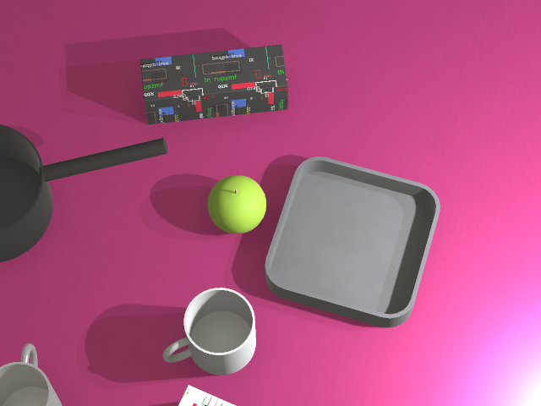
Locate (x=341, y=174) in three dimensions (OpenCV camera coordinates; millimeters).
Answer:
(100, -40, 1822)

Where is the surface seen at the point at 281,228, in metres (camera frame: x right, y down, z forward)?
(0.016, 0.035, 1.775)

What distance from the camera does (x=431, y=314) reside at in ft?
5.726

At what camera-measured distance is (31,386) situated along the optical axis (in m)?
1.702

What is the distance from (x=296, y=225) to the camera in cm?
179.7

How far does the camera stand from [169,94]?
180.8cm

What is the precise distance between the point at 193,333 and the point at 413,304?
0.294m

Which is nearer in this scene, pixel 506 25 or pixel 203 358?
pixel 203 358

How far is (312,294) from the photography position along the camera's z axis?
1.717 m

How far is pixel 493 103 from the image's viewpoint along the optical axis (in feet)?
6.162

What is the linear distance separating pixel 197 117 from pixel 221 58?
9.5cm

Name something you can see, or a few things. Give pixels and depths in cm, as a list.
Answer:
- mug (217,332): 173.2 cm

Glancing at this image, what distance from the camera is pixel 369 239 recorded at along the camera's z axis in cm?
178.7

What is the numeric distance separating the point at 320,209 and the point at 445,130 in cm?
21.9

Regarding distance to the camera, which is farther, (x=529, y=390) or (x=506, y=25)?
(x=506, y=25)

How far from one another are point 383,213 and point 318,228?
9.3cm

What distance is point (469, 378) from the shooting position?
1.708 meters

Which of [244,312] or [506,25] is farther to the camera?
[506,25]
